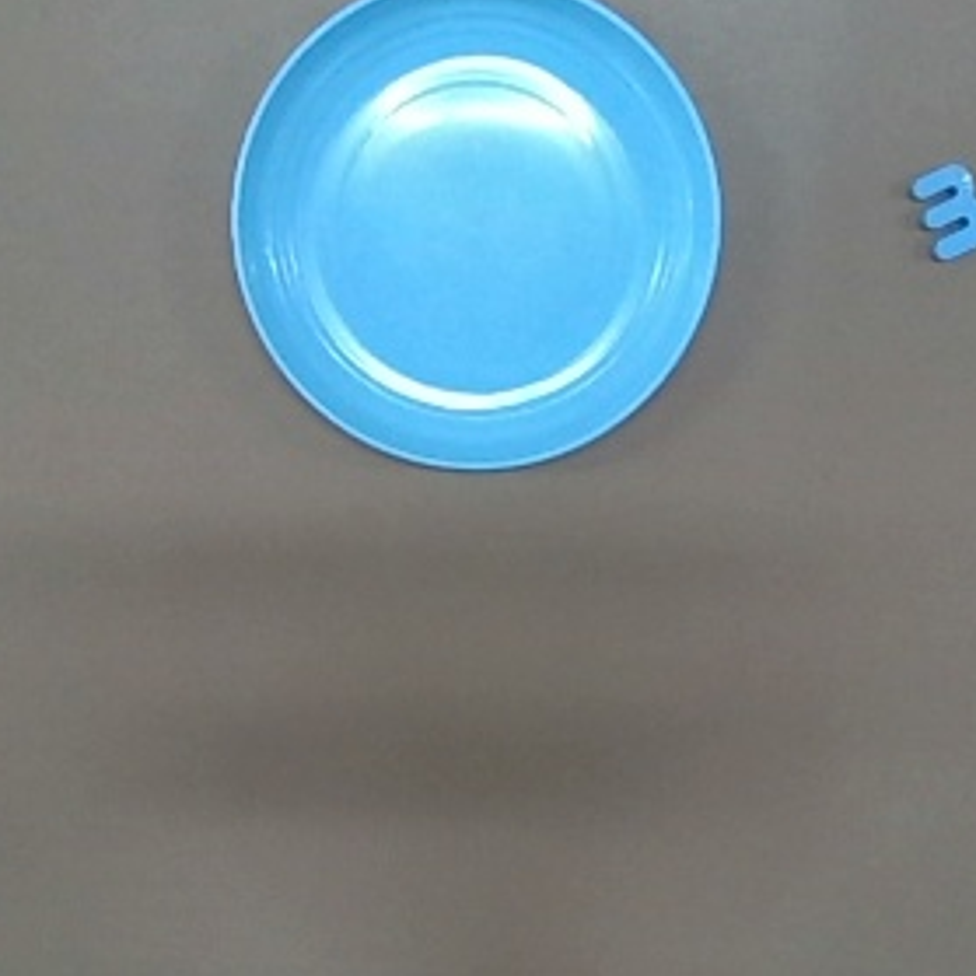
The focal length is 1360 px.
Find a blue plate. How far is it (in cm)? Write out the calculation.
Position in the image: (474, 218)
Edge pixels: (232, 220), (718, 220)
Size in pixels = 718 - 232 = 486 px
Physical size ≈ 19.7 cm
Distance = focal length * physical size / size in pixels = 1360 * 19.7 / 486 = 55.1 cm
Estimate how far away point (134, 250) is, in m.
0.572
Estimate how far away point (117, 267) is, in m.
0.574
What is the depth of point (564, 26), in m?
0.537
